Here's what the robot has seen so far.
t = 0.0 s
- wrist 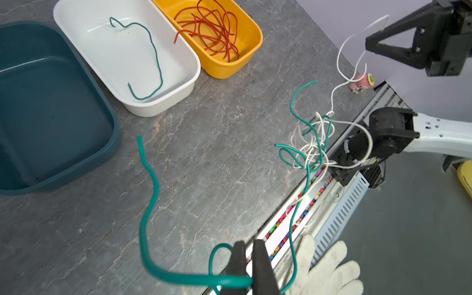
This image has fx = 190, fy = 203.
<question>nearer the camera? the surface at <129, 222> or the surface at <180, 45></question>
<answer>the surface at <129, 222></answer>
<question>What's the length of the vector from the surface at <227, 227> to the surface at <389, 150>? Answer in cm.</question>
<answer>34.1 cm</answer>
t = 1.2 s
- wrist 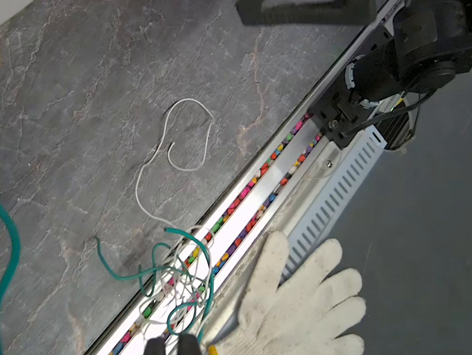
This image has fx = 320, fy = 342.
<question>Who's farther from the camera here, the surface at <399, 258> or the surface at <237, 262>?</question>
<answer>the surface at <399, 258></answer>
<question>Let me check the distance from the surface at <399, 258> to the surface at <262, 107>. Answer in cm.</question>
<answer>26.8 cm</answer>
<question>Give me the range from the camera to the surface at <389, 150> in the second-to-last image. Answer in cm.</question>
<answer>36.2 cm</answer>
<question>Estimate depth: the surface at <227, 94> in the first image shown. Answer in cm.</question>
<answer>44.7 cm</answer>
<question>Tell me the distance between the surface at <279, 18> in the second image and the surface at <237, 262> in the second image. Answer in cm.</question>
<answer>25.4 cm</answer>
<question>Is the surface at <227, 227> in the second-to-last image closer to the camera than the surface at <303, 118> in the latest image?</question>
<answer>yep</answer>
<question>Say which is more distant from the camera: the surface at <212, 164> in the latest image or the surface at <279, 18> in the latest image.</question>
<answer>the surface at <212, 164> in the latest image</answer>
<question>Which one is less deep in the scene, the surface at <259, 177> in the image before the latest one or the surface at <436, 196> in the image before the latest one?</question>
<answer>the surface at <259, 177> in the image before the latest one</answer>
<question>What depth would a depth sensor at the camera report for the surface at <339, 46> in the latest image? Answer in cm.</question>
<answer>50.6 cm</answer>
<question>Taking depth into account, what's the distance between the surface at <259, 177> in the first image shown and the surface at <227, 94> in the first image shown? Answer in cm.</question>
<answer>19.1 cm</answer>
